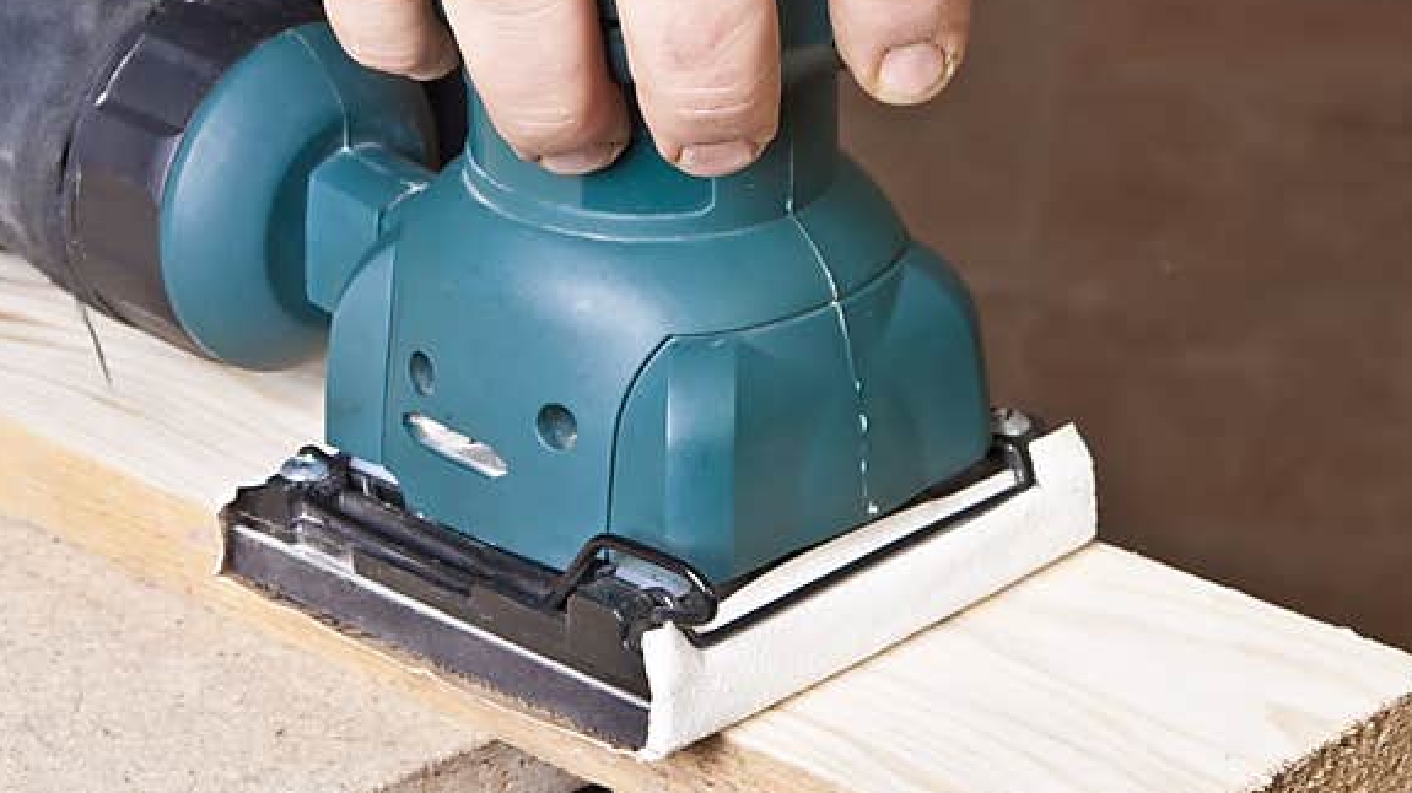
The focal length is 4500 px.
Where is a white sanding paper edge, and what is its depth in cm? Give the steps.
Position in the image: (872, 602)
Edge pixels: (637, 754), (1093, 484)
Span in pixels = √((1093 − 637)² + (754 − 484)²) = 530 px
True span ≈ 9.5 cm
Distance = focal length × true span / span in pixels = 4500 × 9.5 / 530 = 80.7 cm
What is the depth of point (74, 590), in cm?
86.2
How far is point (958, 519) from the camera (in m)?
0.82
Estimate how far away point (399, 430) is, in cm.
83.2
